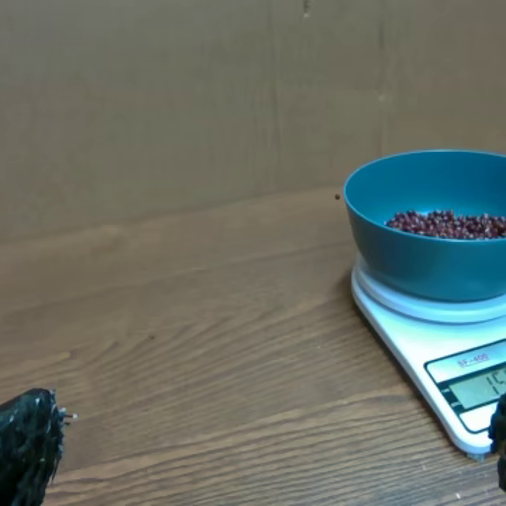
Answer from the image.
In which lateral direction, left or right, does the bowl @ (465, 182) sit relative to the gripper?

right

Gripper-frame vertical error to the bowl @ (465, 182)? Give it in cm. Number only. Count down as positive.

5.1

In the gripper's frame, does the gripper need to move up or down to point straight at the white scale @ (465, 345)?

down

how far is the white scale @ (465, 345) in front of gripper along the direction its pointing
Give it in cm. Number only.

18.4

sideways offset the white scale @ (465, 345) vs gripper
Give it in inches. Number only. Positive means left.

-4.9

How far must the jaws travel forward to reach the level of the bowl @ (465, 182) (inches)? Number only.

13.0

